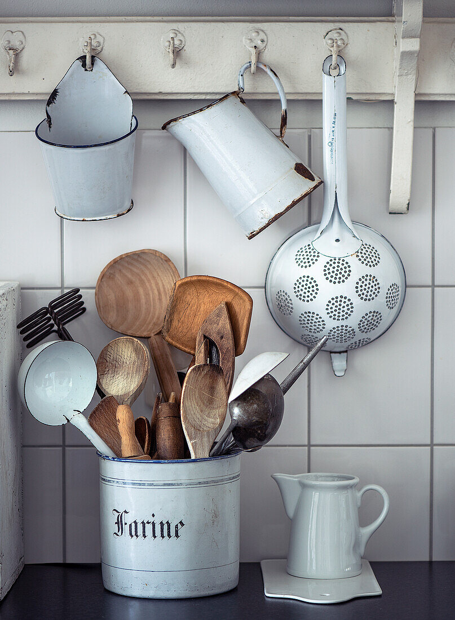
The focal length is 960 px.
Q: how long is the thing, the white square saucer near (317,586)
Use cm.
A: 13.7
Q: Is the large wooden spoon bowl near (141,305)'s width bigger than 6 cm?
A: yes
Q: Would you say the enamel flour canister near (169,526) is wider than 9 cm?
A: yes
Q: Estimate, in the real 3D scene, the distance from the metal ladle near (261,409) to the enamel flour canister near (169,526). Use cm.
A: 16.8
Q: At what distance from the camera does the metal ladle near (261,409) appear? Use cm.
A: 104.0
